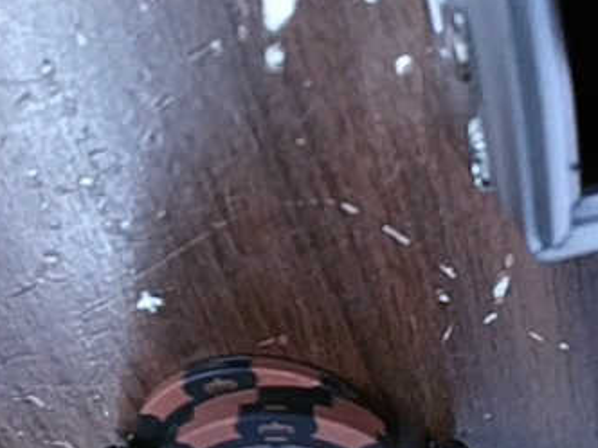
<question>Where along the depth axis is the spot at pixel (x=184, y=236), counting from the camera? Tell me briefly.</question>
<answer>Estimated at 8.1 cm.</answer>
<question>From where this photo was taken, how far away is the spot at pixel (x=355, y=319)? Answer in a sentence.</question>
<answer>Its depth is about 8.6 cm.</answer>
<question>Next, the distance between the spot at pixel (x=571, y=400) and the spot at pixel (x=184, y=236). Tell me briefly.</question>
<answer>6.9 cm</answer>
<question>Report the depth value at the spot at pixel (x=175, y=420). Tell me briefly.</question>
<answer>About 8.7 cm.</answer>
